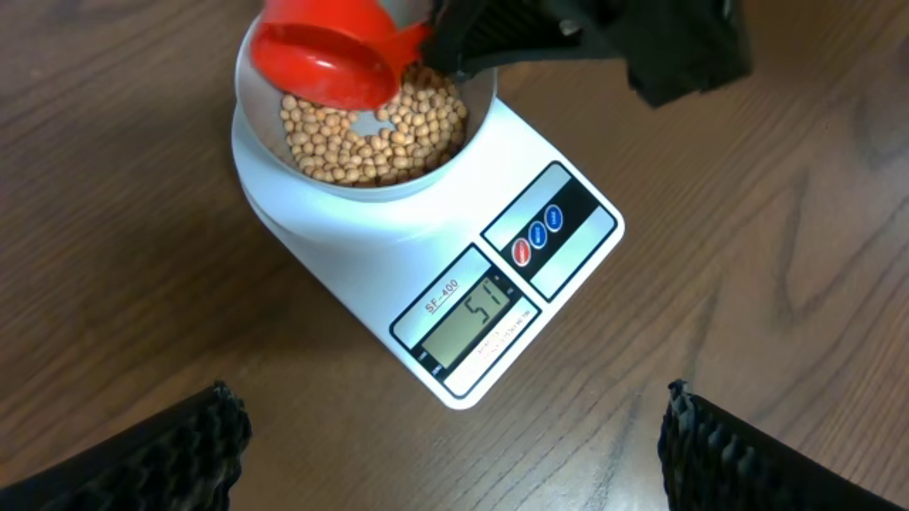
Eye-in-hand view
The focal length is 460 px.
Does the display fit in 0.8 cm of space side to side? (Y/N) N
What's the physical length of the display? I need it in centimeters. Maybe 5.1 cm.
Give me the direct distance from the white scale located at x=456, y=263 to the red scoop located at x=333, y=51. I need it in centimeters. Somewhere around 12.1 cm.
